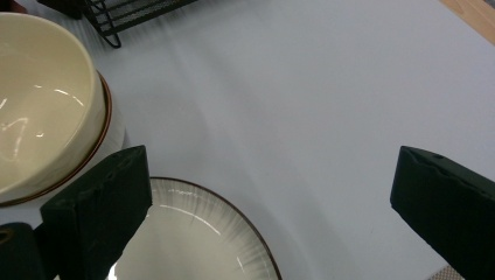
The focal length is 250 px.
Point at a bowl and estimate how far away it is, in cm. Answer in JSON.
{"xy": [47, 105], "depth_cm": 19.7}
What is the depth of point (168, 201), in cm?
18.8
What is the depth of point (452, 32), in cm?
28.4
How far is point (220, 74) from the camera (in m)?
0.263
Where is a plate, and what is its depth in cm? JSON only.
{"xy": [200, 239], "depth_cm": 18.7}
